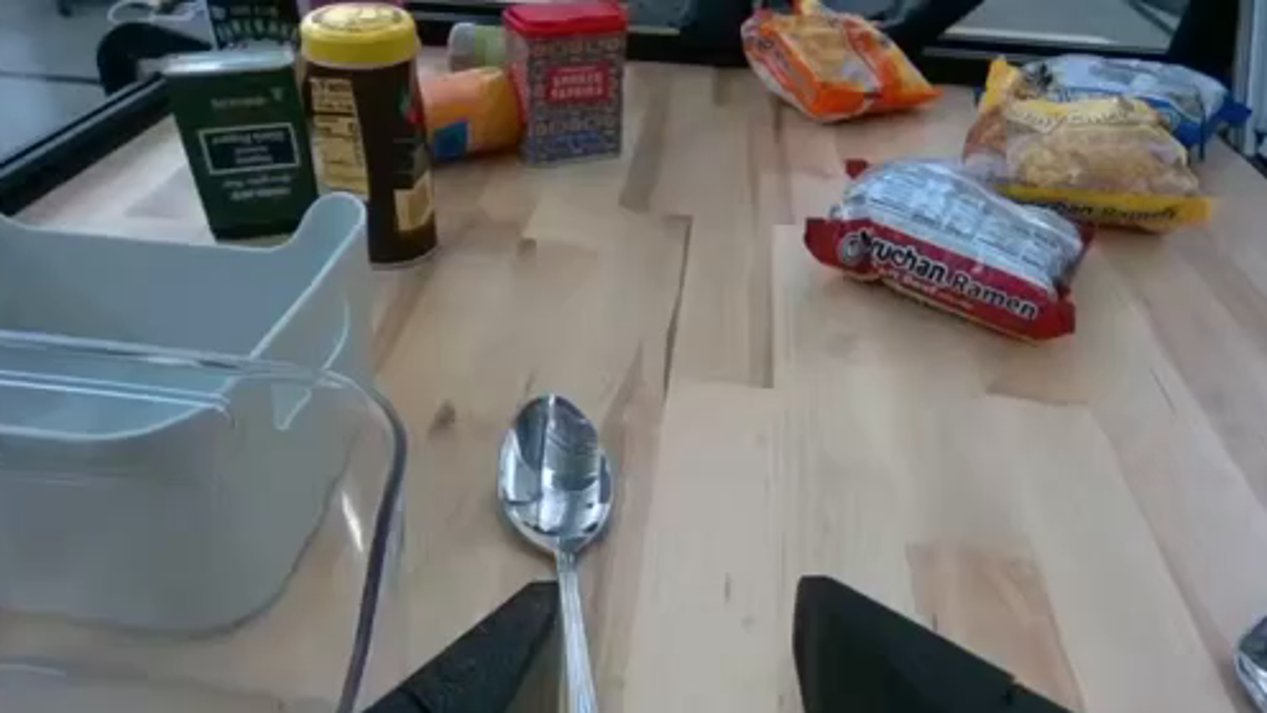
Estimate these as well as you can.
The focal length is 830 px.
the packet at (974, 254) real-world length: 11 centimeters.
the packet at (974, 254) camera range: 36 centimeters.
